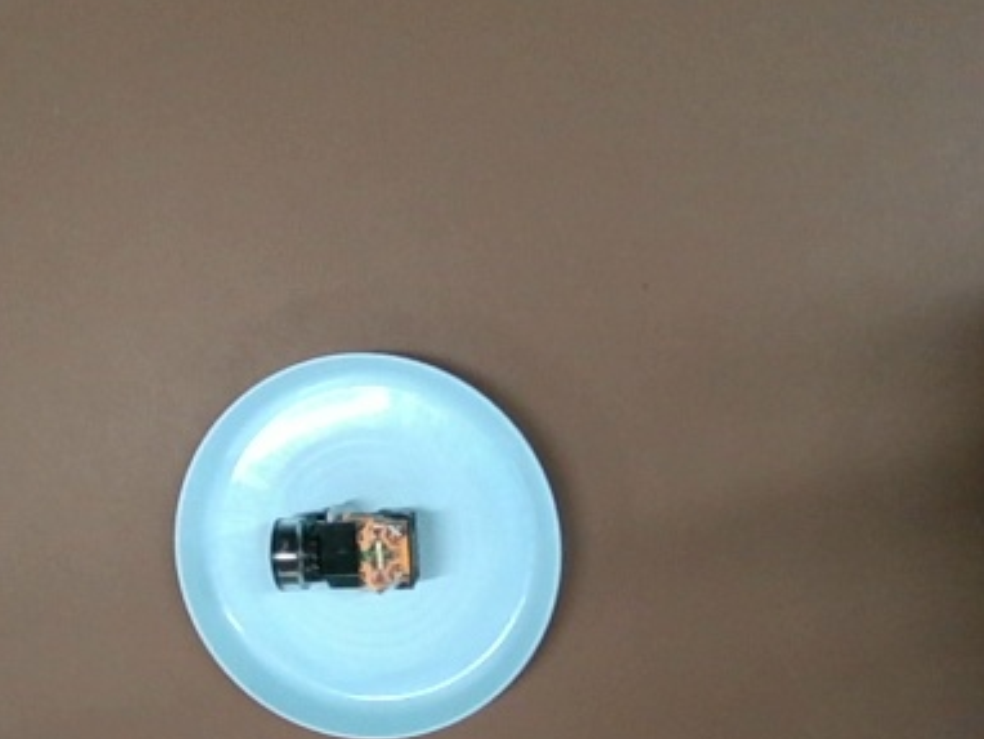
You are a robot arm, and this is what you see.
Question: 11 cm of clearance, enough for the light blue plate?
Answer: No

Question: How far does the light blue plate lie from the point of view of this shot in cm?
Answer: ~47.7 cm

